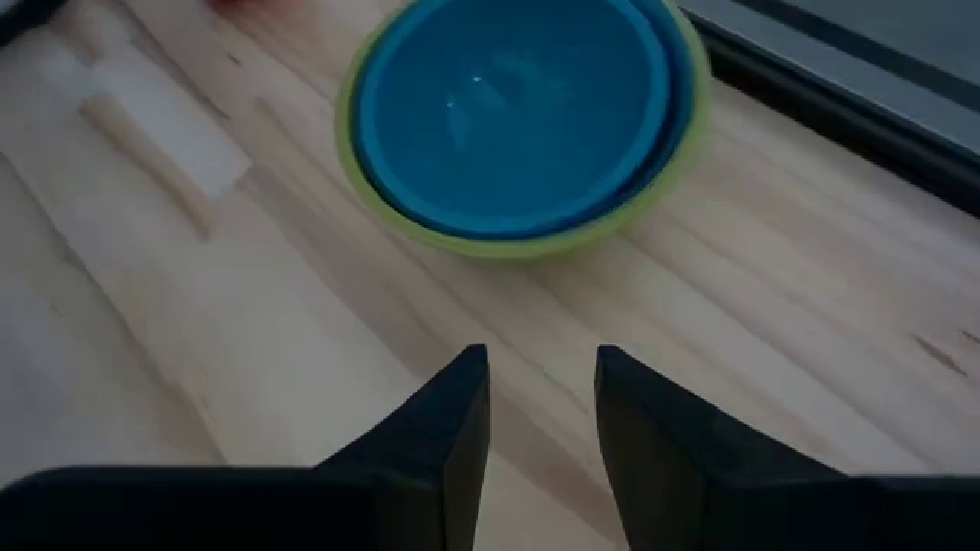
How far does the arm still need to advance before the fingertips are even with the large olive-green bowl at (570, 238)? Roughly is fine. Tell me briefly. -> 0.12 m or so.
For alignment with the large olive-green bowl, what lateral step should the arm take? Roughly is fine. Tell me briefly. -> From here, 0.02 m to the right.
